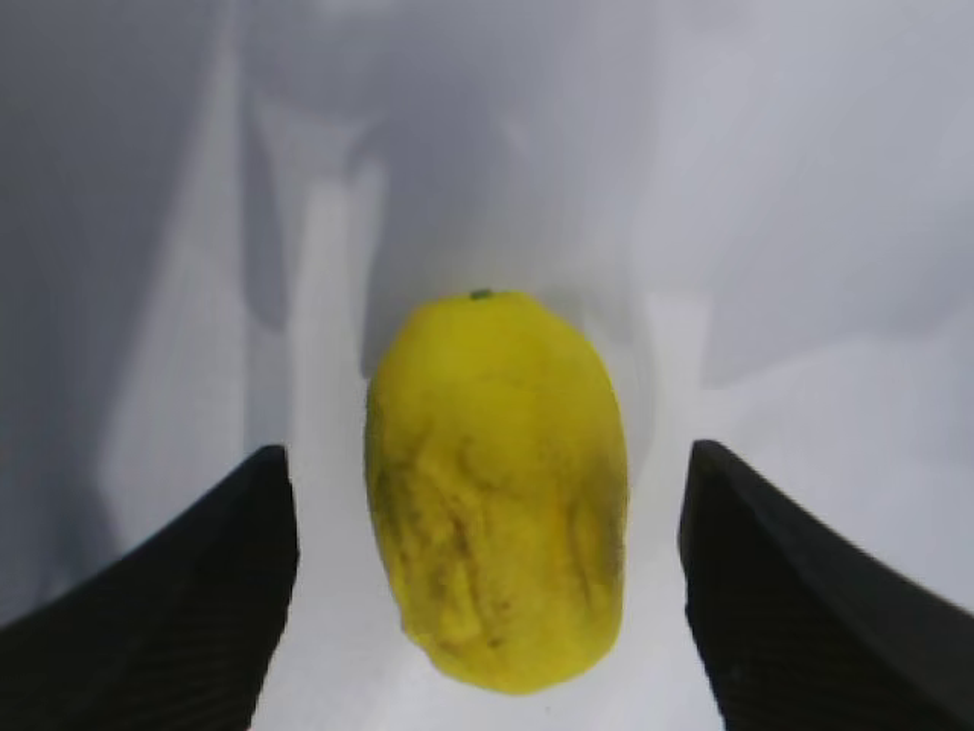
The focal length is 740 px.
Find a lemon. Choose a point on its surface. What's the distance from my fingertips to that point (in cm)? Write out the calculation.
Where the fingertips would meet: at (483, 494), depth ≈ 12.1 cm
Lemon: at (498, 494), depth ≈ 11.9 cm
Ahead = object depth - fingertip depth = 11.9 - 12.1 = -0.2 cm
Right of the fingertips ≈ 0.2 cm
Down from the fingertips ≈ -0.1 cm
Distance = √(ahead² + right² + down²) = √((-0.2)² + 0.2² + (-0.1)²) = 0.3 cm
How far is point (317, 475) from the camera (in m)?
0.163
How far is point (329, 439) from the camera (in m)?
0.162
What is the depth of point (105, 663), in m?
0.065
